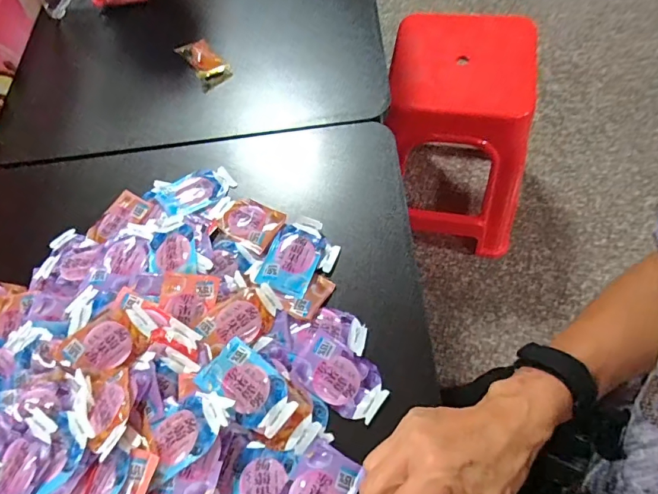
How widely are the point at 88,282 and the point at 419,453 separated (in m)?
0.321

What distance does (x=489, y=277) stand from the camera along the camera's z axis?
1.160 meters

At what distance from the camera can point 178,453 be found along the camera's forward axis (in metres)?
0.315

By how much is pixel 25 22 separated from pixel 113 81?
12.6 cm

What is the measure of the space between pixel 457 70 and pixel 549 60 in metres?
0.840

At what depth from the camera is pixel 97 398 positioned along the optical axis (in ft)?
1.144

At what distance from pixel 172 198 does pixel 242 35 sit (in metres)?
0.905

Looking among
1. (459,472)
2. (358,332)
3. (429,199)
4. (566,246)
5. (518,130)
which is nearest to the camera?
(459,472)

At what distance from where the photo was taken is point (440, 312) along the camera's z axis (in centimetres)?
113.1

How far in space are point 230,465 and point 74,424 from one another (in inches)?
4.86

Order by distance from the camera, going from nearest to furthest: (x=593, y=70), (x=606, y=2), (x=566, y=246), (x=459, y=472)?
(x=459, y=472) < (x=566, y=246) < (x=593, y=70) < (x=606, y=2)

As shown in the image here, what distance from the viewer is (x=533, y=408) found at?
0.314m

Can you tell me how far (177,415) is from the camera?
33.2 centimetres

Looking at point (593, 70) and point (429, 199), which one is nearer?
point (429, 199)

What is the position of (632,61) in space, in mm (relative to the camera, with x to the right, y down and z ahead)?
(1019, -623, 1467)

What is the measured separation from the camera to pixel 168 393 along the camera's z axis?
355mm

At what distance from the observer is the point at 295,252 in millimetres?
409

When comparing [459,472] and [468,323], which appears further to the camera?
[468,323]

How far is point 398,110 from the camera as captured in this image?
33.20 inches

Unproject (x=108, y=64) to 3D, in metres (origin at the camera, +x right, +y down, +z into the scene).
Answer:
(-0.328, -0.271, 0.649)

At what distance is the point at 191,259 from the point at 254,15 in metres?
0.938

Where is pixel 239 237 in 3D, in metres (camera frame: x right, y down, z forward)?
(-0.088, -0.010, 0.428)

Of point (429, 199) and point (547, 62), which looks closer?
point (429, 199)
